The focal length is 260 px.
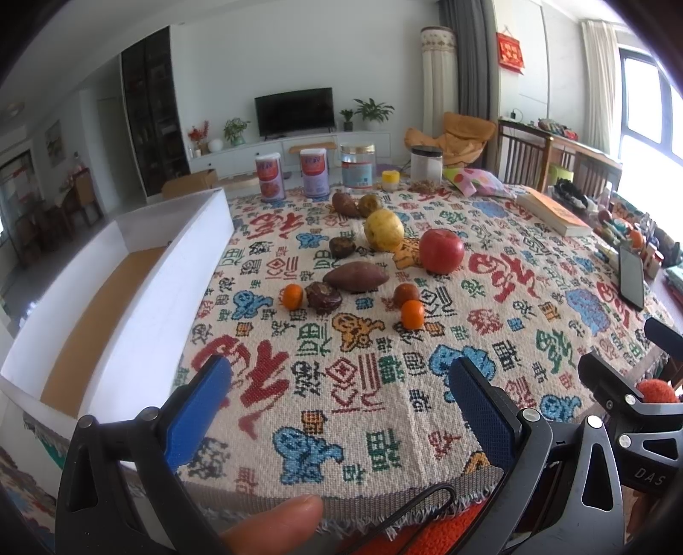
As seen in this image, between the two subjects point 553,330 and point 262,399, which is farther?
point 553,330

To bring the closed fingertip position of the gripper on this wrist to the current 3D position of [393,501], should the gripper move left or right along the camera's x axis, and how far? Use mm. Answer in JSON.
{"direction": "right", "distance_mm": 44}

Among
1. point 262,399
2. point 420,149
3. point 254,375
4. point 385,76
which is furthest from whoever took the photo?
point 385,76

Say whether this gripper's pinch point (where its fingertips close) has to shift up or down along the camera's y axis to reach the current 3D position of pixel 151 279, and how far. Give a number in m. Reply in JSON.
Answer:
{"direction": "up", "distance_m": 0.038}

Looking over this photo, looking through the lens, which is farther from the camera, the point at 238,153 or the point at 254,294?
the point at 238,153

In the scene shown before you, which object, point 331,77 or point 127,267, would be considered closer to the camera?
point 127,267

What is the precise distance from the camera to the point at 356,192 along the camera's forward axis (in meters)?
0.646

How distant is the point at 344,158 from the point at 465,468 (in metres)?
0.649

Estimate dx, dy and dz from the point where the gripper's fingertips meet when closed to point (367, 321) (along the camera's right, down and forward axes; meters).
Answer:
(0.035, 0.011, 0.181)

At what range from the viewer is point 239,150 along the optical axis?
103.00 inches

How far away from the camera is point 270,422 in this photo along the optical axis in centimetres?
21.6

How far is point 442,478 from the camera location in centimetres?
16.0

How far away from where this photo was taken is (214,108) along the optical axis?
7.814ft

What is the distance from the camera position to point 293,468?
18.1 centimetres

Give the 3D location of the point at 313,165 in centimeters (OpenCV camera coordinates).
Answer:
(-6.1, -28.1, 59.1)

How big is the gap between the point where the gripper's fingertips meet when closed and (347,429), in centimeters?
12.4

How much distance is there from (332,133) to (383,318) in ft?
9.419

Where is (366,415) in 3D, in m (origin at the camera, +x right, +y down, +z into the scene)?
(0.026, 0.122, 0.219)

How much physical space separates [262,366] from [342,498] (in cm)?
16.2

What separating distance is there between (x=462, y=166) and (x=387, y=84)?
1.533m

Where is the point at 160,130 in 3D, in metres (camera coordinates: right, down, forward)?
(-2.208, -1.893, 2.315)

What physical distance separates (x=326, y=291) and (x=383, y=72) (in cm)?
314.6

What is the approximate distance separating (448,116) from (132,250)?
111.21 inches

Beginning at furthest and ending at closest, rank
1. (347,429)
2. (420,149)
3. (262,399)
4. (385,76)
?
(385,76)
(420,149)
(262,399)
(347,429)

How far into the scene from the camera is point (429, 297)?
0.335 m

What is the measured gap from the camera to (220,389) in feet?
0.310

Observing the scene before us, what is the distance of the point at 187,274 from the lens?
32.1 cm
